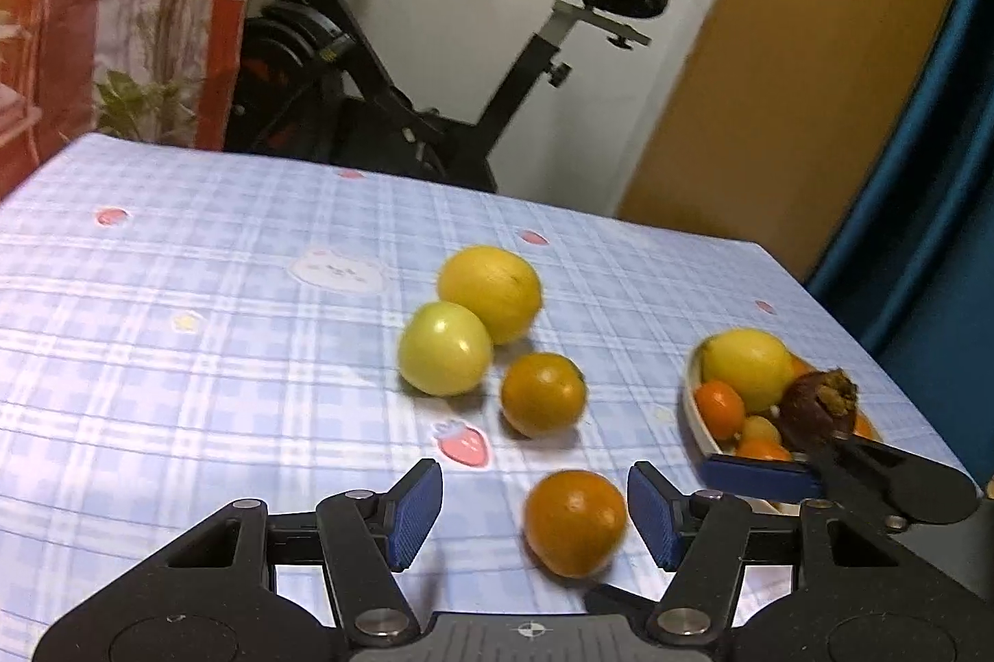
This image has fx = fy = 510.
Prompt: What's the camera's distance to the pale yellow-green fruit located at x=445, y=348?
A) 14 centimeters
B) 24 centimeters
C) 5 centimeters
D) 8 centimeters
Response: B)

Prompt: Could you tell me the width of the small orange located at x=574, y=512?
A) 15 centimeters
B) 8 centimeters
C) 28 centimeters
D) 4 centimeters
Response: D)

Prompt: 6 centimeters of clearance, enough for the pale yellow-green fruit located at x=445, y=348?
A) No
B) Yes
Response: B)

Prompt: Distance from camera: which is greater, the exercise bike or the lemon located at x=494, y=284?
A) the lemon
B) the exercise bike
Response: B)

